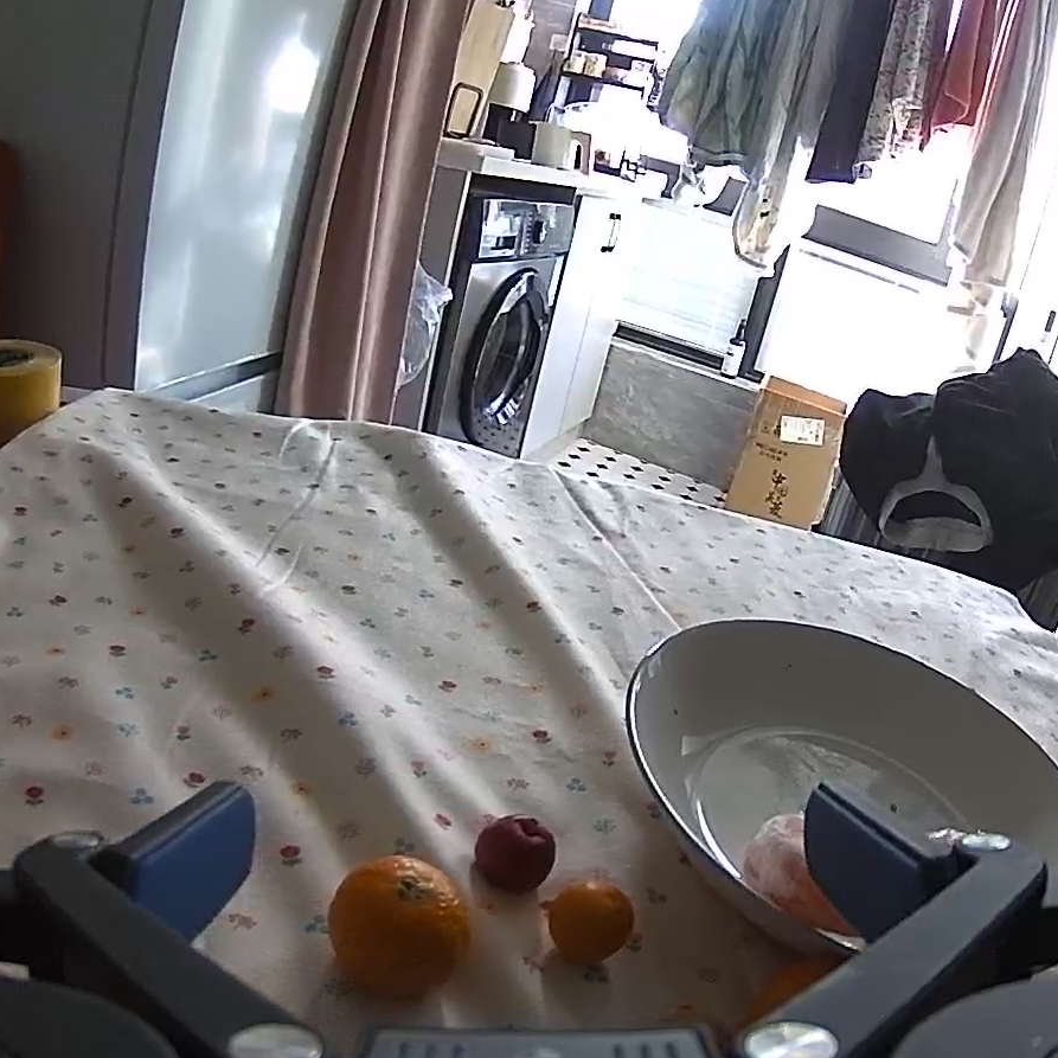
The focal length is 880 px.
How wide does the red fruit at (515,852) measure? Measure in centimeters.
2.5 cm
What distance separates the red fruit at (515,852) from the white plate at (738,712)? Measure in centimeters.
14.2 cm
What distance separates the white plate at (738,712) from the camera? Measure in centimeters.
36.8 cm
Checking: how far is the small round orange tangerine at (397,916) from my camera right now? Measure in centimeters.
21.6 cm
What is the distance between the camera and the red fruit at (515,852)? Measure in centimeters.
26.5 cm
